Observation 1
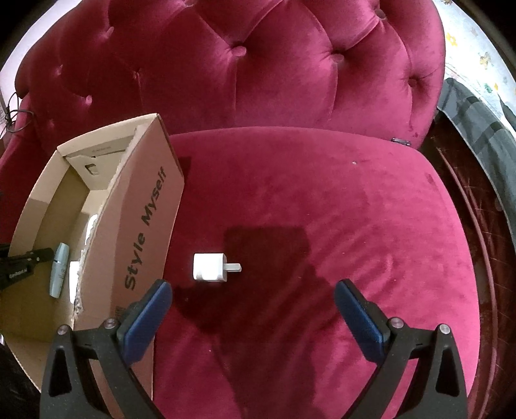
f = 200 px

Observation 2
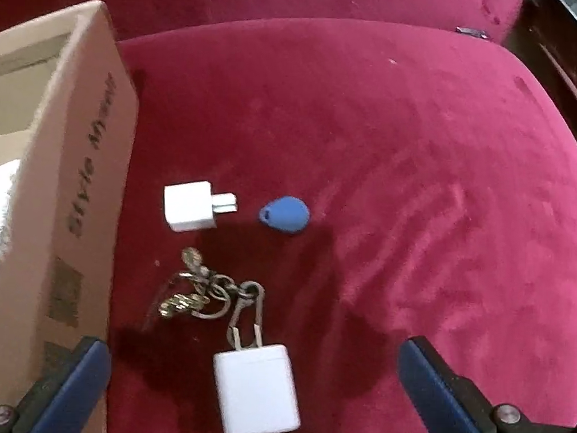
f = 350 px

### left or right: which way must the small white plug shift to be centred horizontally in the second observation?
right

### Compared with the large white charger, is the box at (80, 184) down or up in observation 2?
up

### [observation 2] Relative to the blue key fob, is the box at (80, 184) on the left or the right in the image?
left

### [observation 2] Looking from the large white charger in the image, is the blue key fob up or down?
up

